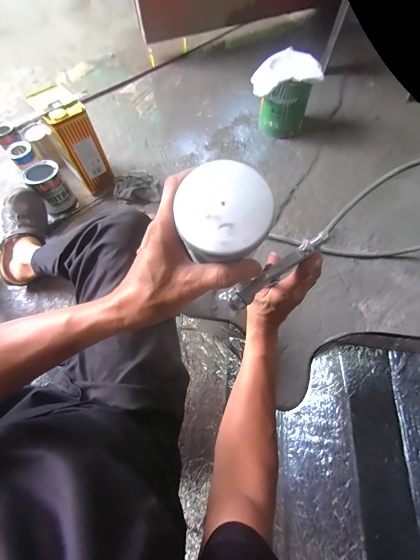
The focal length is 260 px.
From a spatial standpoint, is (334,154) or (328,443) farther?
(334,154)

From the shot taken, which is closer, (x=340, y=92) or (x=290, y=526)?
(x=290, y=526)

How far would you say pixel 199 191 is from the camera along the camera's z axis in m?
0.198

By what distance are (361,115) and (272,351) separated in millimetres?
1083

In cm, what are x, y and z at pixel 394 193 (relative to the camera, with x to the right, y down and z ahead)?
(55.9, -26.3, 77.5)

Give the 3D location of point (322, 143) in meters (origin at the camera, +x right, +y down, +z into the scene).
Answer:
(0.414, -0.504, 0.942)

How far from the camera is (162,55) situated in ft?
4.031

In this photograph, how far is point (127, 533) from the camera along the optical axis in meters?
0.198

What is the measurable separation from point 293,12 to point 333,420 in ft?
6.143

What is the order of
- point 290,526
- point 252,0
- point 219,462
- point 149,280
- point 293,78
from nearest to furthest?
point 149,280 < point 219,462 < point 290,526 < point 293,78 < point 252,0

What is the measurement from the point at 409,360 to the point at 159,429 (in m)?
0.560

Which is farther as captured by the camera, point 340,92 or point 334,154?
point 340,92

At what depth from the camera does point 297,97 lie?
843mm

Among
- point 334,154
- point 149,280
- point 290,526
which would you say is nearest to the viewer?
point 149,280

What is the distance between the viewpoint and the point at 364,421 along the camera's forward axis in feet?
1.671

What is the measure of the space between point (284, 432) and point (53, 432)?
1.425 ft

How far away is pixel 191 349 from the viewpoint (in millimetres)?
603

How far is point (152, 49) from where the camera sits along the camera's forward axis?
1210 mm

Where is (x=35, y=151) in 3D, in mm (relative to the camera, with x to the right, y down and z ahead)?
(-556, -409, 812)

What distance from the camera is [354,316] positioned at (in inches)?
25.06

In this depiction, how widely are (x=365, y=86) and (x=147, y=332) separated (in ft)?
4.405

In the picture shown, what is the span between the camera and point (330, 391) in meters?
0.531

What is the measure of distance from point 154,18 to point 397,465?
1925 mm
